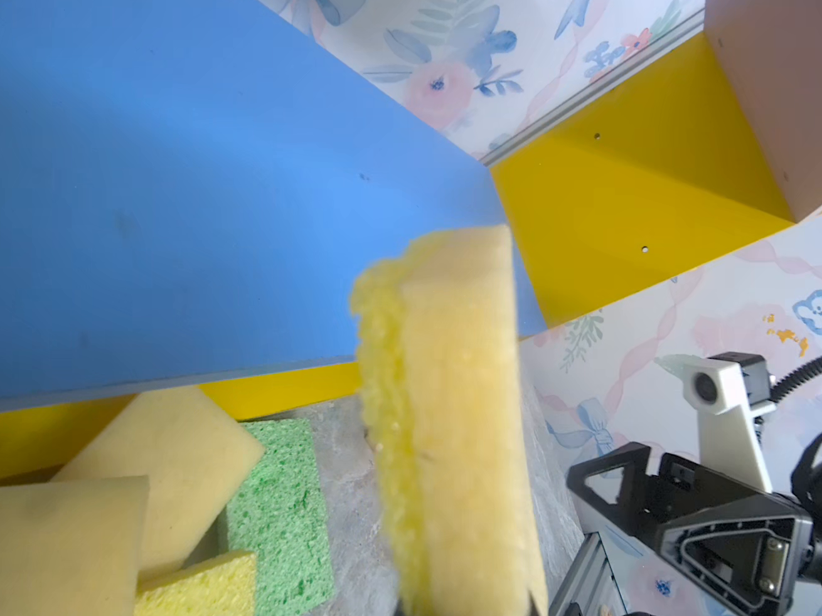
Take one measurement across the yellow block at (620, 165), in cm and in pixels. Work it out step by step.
Physical size: about 19.5 cm
Opposite edges: (591, 103), (672, 275)
Size in the image = sqrt((672 - 591)^2 + (275 - 103)^2) = 190 px
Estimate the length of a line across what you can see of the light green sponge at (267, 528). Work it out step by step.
Physical size: about 7.0 cm
Opposite edges: (220, 533), (326, 522)
Size in the image = sqrt((326 - 220)^2 + (533 - 522)^2) = 107 px
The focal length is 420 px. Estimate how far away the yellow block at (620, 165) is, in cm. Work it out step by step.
Distance from the camera = focal length * physical size / size in the image = 420 * 19.5 / 190 = 43.1 cm
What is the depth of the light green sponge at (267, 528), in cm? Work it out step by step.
Distance from the camera = focal length * physical size / size in the image = 420 * 7.0 / 107 = 27.5 cm
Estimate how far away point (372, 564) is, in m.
0.341
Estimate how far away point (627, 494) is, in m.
0.331
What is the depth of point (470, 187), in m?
0.432
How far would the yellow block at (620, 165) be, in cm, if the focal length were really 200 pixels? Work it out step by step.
Distance from the camera = focal length * physical size / size in the image = 200 * 19.5 / 190 = 20.5 cm
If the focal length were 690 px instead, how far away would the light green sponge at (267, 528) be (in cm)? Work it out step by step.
Distance from the camera = focal length * physical size / size in the image = 690 * 7.0 / 107 = 45.1 cm
